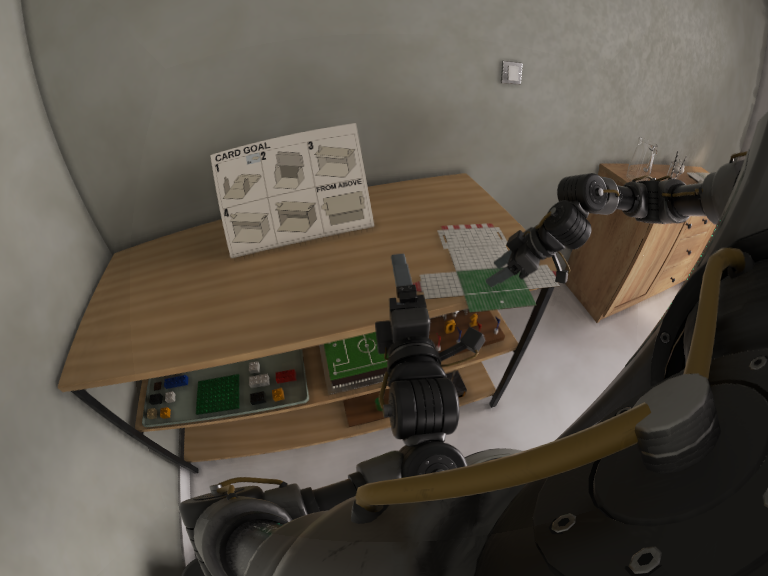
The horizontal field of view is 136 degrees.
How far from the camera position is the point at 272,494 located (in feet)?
0.893

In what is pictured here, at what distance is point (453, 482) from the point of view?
0.051 meters

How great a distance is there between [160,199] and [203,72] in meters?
0.457

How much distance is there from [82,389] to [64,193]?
2.113ft

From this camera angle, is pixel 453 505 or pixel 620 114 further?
pixel 620 114

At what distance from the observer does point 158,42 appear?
1.871 feet

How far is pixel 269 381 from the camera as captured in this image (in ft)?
3.158

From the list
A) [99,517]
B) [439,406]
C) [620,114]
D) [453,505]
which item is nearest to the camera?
[453,505]

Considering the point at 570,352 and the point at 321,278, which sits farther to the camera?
the point at 570,352

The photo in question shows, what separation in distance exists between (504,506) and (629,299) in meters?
1.997

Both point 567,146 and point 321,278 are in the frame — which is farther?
point 567,146

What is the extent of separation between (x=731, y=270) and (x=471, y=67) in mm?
1115

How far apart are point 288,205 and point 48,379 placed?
0.873 metres

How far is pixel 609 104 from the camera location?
1.060 meters

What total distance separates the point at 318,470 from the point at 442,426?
104.8 cm

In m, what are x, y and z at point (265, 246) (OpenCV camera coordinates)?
(-0.329, -0.115, 0.855)

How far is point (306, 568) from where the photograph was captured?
0.198 feet

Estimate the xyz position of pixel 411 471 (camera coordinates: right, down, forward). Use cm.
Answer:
(2.8, 19.0, 29.8)

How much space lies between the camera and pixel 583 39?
0.834 m

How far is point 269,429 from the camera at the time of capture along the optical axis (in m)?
1.179

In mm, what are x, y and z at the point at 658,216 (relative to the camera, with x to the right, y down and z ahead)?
(597, -156, 515)

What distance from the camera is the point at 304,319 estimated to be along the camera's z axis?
2.219ft

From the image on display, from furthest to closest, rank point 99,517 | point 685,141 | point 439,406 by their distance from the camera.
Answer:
1. point 685,141
2. point 99,517
3. point 439,406
